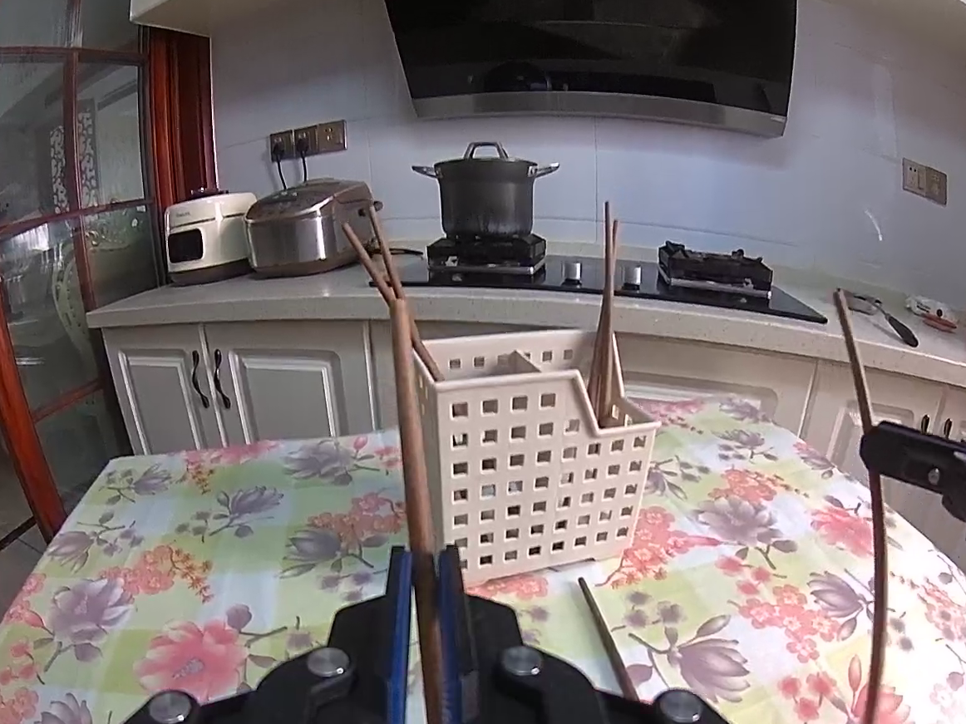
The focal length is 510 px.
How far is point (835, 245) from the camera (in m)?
0.94
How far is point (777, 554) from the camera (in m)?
0.33
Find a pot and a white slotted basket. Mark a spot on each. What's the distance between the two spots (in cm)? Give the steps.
Pot: at (485, 191), depth ≈ 88.6 cm
White slotted basket: at (531, 487), depth ≈ 30.5 cm
Offset across the image ≈ 49.6 cm
Depth offset = 88.6 − 30.5 = 58.1 cm
Distance = √(offset across the image² + depth offset²) = √(49.6² + 58.1²) = 76.4 cm
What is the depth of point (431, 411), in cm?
28.5
